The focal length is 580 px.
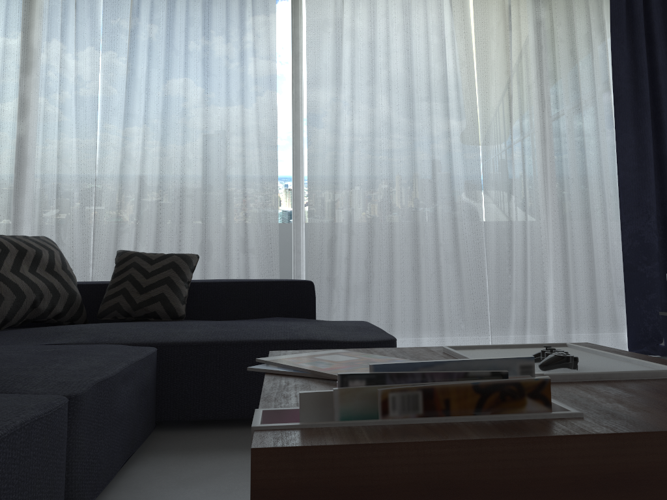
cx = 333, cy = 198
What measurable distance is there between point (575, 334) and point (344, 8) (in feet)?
8.39

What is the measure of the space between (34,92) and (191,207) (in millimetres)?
1206

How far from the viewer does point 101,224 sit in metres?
3.49

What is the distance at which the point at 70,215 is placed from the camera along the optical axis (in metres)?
3.49

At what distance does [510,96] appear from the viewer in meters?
3.70

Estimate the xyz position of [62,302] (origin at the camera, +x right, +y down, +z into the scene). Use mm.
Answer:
(-1213, 464, 2572)

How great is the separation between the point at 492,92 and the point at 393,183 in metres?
0.92

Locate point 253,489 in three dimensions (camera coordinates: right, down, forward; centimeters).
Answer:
(-8, 30, 59)

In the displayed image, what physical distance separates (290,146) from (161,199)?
2.89 ft

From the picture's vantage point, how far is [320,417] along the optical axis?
70 cm

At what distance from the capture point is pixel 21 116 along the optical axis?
11.4 ft

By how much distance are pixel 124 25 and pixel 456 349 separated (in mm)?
3218

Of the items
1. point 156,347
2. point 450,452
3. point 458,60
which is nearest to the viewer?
point 450,452

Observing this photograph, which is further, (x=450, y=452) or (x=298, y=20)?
(x=298, y=20)

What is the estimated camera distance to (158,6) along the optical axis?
373 centimetres

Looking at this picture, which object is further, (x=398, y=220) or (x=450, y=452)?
(x=398, y=220)

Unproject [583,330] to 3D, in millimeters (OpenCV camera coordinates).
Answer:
(1570, 826, 3607)

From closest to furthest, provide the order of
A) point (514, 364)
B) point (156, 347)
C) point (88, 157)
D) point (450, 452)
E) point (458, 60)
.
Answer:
point (450, 452), point (514, 364), point (156, 347), point (88, 157), point (458, 60)

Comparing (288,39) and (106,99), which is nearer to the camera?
(106,99)

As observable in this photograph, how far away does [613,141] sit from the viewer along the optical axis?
376 centimetres

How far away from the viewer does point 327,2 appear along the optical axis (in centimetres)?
376

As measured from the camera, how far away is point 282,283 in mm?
2884

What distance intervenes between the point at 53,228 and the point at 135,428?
7.33ft
